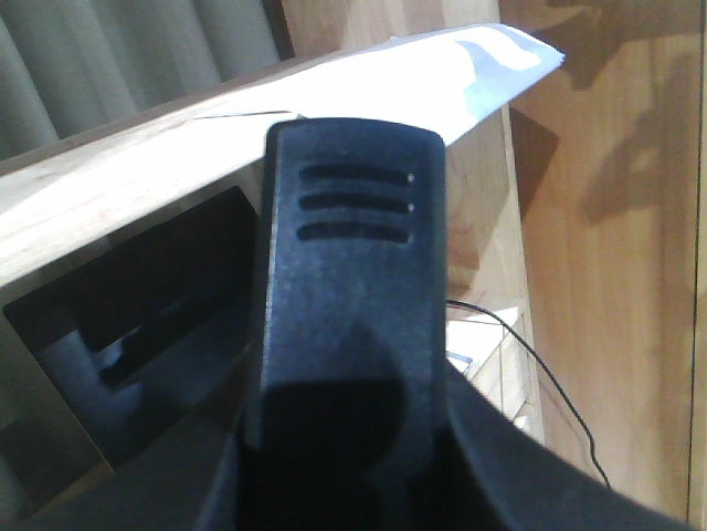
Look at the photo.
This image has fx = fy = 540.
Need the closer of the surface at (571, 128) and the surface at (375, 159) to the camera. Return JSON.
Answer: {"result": "surface at (375, 159)"}
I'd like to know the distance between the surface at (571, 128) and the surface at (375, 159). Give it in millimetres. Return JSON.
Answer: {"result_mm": 649}
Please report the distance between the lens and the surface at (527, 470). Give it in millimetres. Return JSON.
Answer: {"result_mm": 68}
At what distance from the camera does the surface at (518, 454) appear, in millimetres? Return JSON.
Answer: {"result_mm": 72}
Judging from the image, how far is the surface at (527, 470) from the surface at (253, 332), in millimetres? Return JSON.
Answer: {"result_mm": 42}
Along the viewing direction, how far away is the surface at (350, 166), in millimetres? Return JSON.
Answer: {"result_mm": 85}
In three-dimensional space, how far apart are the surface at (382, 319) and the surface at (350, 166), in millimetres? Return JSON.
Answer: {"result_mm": 24}
